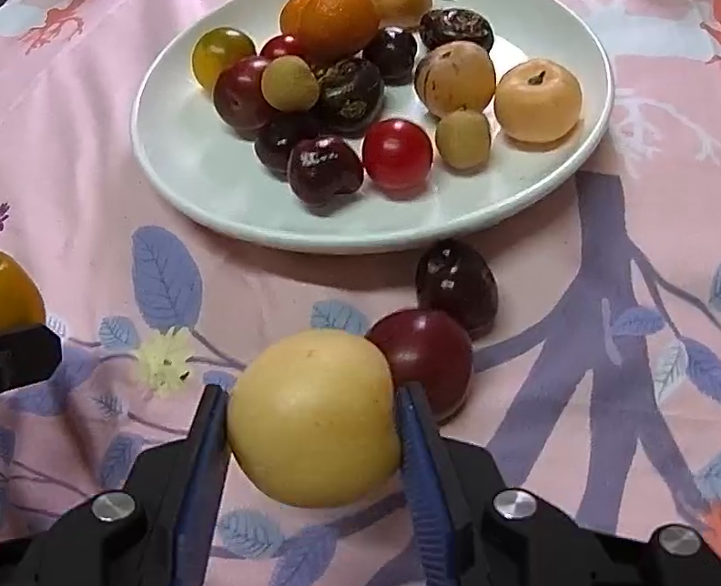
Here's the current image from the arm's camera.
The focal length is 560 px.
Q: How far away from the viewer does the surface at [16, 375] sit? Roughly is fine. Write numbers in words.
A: fourteen centimetres
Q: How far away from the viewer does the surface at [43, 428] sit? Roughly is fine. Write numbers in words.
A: twenty centimetres
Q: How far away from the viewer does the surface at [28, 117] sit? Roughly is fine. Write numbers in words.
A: thirty-five centimetres
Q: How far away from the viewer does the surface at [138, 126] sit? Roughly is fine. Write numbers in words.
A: twenty-six centimetres
